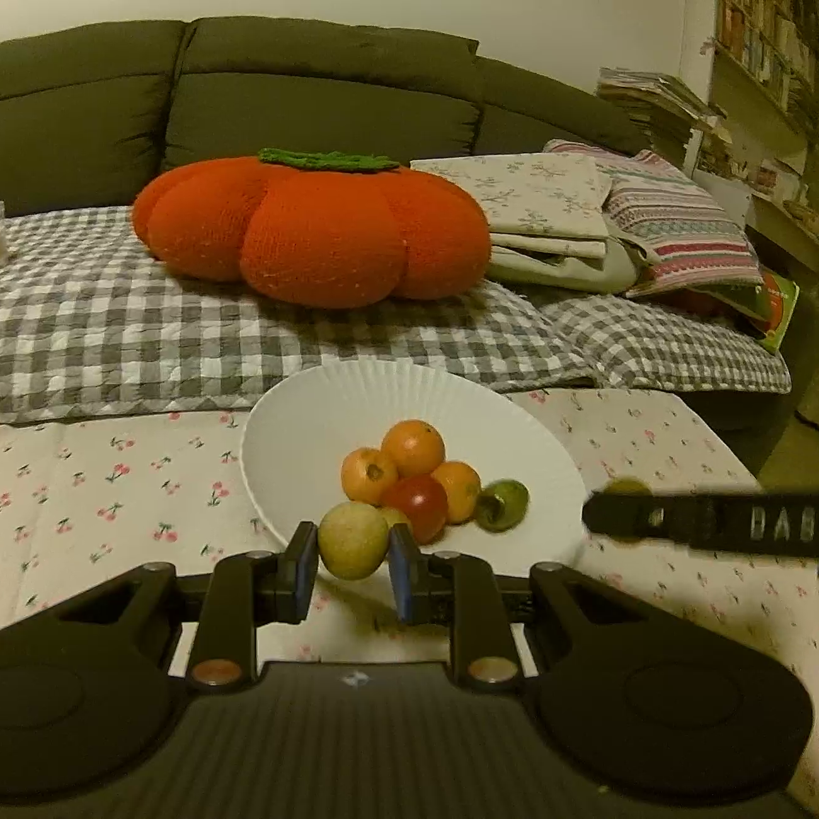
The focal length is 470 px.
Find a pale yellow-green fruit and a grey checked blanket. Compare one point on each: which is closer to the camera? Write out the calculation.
Pale yellow-green fruit: pixel (351, 530), depth ≈ 14.4 cm
Grey checked blanket: pixel (85, 328), depth ≈ 31.6 cm
Compare the depths: 14.4 < 31.6
Answer: pale yellow-green fruit
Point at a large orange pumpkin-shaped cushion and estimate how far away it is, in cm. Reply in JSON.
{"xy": [323, 237], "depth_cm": 32.3}
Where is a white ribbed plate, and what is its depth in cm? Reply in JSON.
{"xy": [327, 411], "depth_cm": 31.3}
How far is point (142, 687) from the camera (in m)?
0.053
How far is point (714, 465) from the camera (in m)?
0.355
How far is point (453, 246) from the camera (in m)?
0.369
